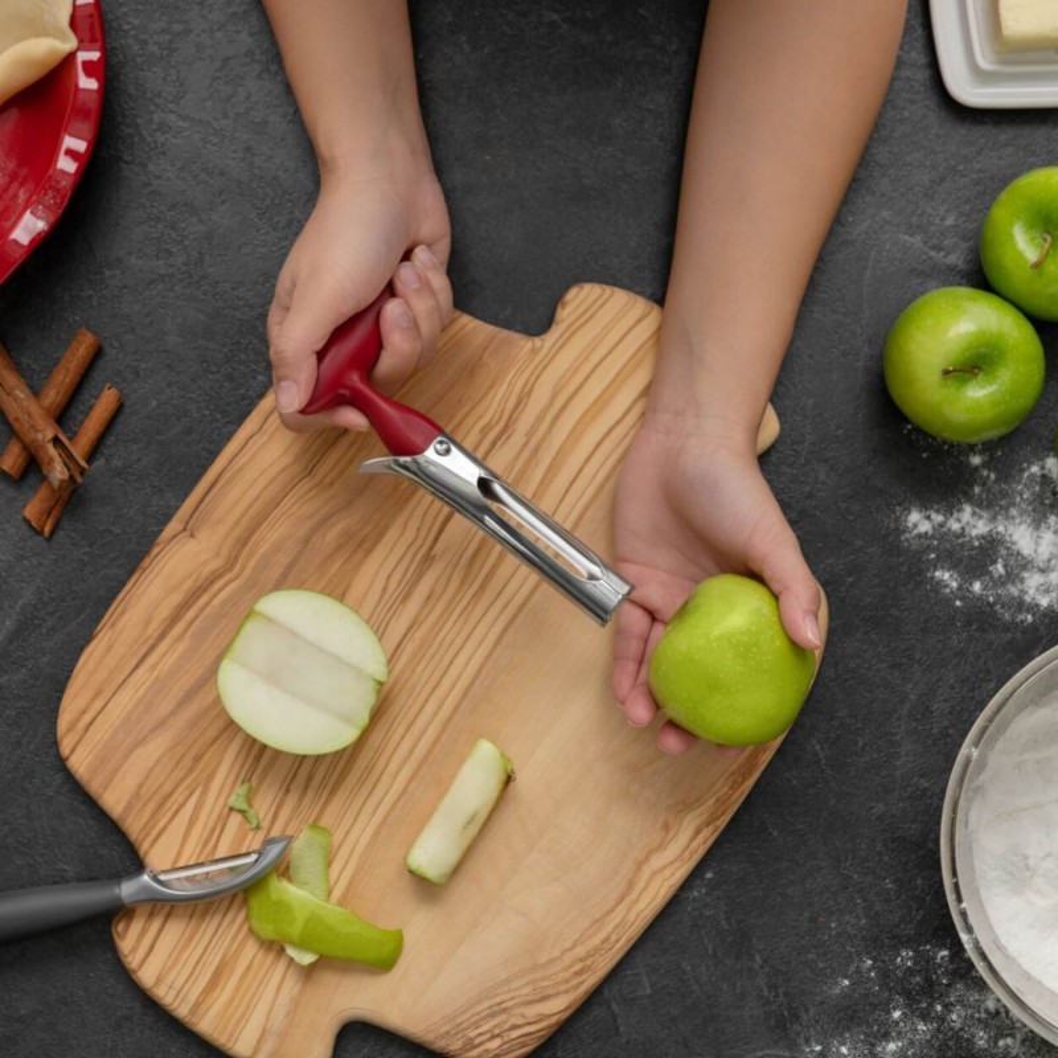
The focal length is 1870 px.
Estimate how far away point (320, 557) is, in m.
0.858
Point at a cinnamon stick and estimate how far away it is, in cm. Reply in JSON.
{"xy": [83, 447], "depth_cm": 88.6}
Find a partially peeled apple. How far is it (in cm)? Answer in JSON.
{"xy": [303, 672], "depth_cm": 83.8}
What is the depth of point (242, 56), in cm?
89.9
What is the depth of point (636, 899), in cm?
84.3
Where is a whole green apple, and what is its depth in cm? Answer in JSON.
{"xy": [730, 664], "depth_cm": 77.7}
